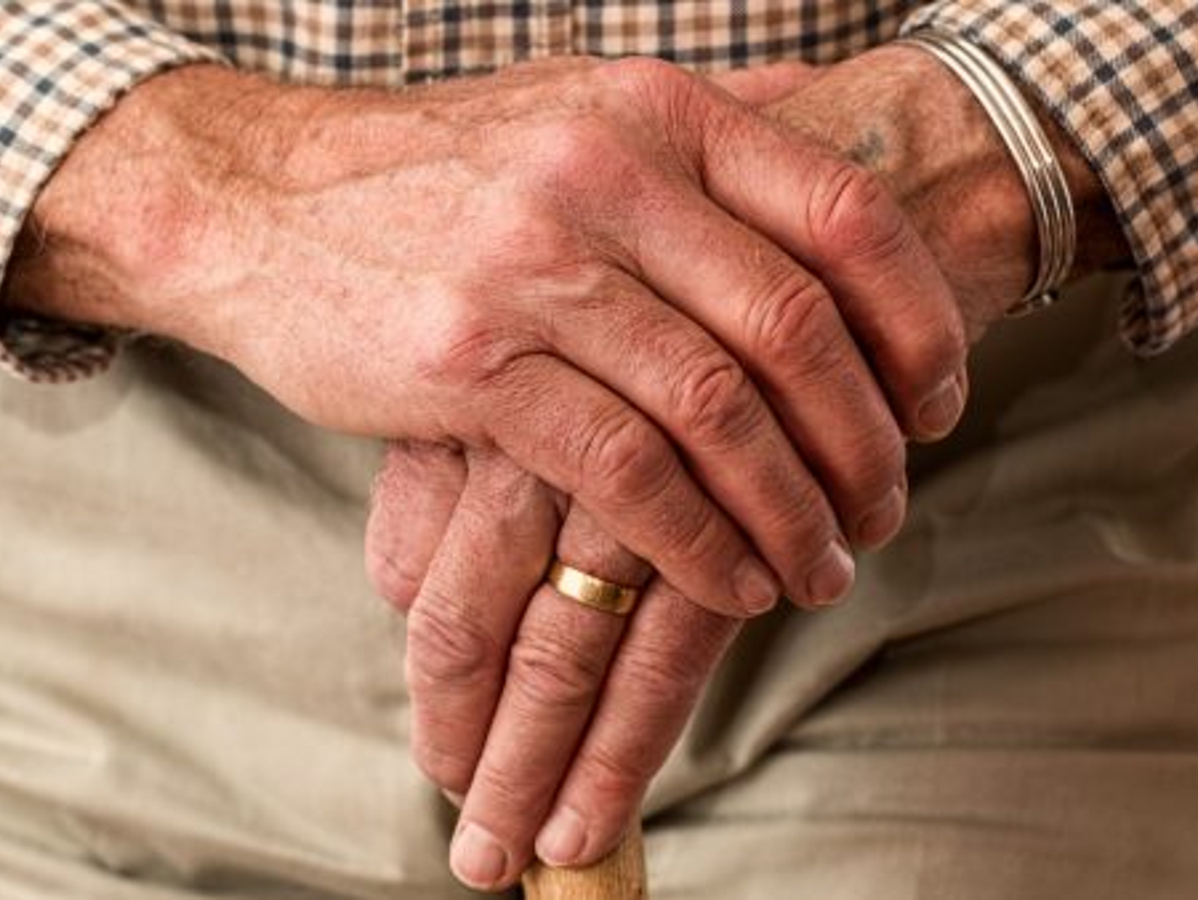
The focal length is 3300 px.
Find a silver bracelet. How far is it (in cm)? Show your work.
Pixel: (1026, 158)
Endpoints: (954, 35), (1066, 278)
Size in pixels = sqrt((1066 - 954)^2 + (278 - 35)^2) = 268 px
Physical size: about 5.6 cm
Depth = focal length * physical size / size in pixels = 3300 * 5.6 / 268 = 69.0 cm
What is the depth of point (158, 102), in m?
0.706
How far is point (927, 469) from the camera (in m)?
0.765
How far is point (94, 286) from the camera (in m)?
0.712
